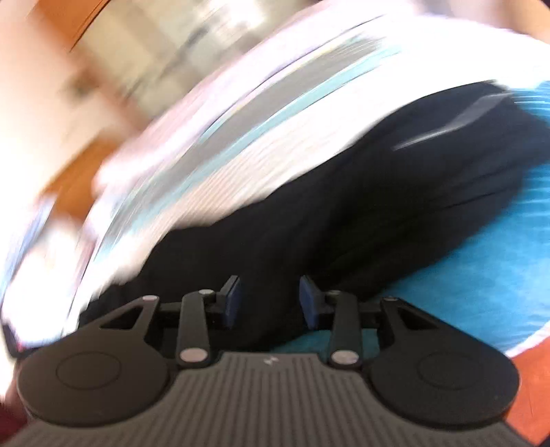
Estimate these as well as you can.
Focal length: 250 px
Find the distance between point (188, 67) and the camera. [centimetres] Around 195.6 centimetres.
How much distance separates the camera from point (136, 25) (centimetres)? Around 156.7 centimetres.
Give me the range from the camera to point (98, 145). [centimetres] Around 158.3 centimetres.
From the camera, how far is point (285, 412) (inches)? Around 1.5 inches.
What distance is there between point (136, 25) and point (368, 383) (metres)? Around 2.647 metres.
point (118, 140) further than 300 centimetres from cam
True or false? False.
